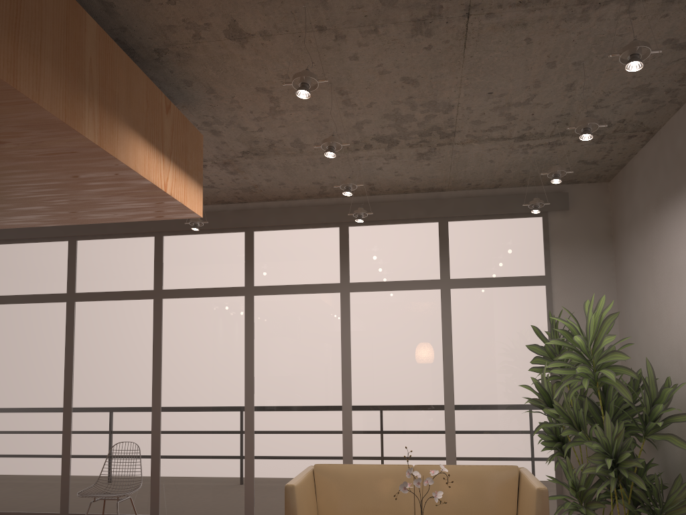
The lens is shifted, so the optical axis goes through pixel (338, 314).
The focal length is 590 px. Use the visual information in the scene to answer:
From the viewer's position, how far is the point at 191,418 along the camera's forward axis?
6.20m

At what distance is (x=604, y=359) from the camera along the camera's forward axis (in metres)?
4.07

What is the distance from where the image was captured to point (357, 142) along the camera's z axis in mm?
4731

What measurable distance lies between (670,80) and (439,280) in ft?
8.85

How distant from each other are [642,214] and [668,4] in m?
2.30

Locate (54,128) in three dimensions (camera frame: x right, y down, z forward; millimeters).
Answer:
(-1212, -795, 2523)

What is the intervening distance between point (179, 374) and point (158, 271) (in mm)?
1144

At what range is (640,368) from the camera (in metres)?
5.14

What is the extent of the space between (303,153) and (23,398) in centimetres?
421

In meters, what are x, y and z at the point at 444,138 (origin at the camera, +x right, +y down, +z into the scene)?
(0.84, -1.39, 4.67)

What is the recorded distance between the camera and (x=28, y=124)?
8.14ft

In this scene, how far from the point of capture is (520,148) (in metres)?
4.91

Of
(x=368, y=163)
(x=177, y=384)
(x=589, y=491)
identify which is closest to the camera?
(x=589, y=491)

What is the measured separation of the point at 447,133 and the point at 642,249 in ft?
6.50

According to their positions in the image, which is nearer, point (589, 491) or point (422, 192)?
point (589, 491)

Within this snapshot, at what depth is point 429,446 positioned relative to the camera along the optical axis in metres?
5.82

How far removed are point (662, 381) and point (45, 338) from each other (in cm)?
610

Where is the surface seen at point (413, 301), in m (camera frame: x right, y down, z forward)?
(0.75, -0.14, 5.98)

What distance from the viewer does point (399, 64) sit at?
3.55 metres

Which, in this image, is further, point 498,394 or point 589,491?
point 498,394

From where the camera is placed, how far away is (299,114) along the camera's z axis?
13.8ft

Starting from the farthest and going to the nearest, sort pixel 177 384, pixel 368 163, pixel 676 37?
1. pixel 177 384
2. pixel 368 163
3. pixel 676 37

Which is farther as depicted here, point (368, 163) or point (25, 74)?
point (368, 163)
